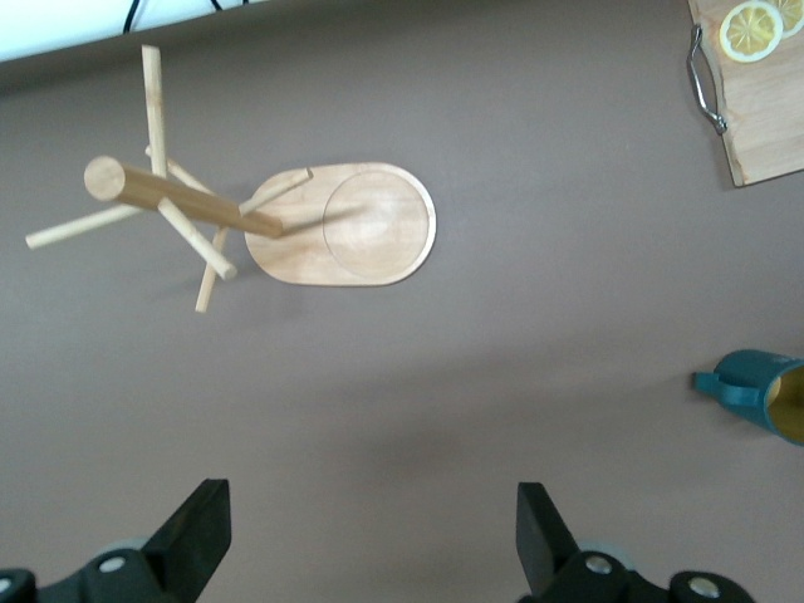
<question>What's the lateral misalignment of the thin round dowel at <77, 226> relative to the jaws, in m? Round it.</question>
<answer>0.20m left, more or less.</answer>
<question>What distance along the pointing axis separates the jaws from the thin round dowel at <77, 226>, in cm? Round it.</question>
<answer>The thin round dowel at <77, 226>: 16cm.</answer>
